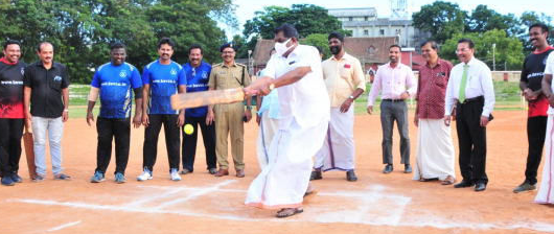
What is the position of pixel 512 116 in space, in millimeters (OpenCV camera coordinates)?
(9995, -22, 21114)

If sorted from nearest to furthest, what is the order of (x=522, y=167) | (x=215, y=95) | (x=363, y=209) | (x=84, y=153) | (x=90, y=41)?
(x=215, y=95) → (x=363, y=209) → (x=522, y=167) → (x=84, y=153) → (x=90, y=41)

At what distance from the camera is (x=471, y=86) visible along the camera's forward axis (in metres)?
6.79

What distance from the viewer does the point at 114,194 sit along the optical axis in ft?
21.5

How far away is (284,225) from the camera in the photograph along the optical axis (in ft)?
16.1

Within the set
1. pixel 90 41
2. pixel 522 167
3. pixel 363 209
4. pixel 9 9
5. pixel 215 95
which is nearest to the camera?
pixel 215 95

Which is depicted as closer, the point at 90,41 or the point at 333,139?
the point at 333,139

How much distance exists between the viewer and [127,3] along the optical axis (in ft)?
175

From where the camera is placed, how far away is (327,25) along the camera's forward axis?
68512 millimetres

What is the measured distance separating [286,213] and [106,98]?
3.63 m

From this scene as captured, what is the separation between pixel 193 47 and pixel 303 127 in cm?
359

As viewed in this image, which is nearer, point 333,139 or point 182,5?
point 333,139

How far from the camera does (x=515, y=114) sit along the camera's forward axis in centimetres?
2236

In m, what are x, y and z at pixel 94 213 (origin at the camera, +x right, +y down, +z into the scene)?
(-1.95, 1.04, 5.47)

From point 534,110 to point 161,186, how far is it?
16.6ft

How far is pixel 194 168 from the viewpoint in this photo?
9.03 metres

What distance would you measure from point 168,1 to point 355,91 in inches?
2051

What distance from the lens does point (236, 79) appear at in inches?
323

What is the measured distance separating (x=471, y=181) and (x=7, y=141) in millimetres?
6714

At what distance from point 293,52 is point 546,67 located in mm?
2999

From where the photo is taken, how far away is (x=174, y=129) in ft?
25.8

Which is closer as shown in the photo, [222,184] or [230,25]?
[222,184]

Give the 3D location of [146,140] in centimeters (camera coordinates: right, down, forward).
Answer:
(-201, 36, 785)
